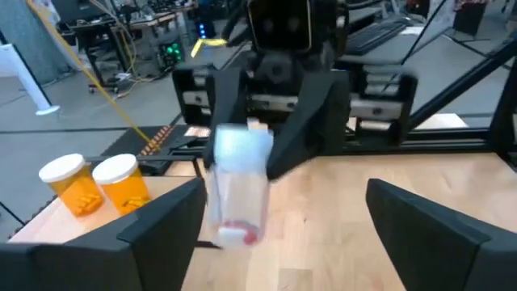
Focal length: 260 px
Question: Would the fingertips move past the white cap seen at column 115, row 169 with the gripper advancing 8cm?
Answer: No.

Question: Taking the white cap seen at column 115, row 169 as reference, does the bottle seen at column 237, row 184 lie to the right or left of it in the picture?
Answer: right

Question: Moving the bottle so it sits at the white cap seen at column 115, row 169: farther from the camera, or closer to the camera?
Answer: farther

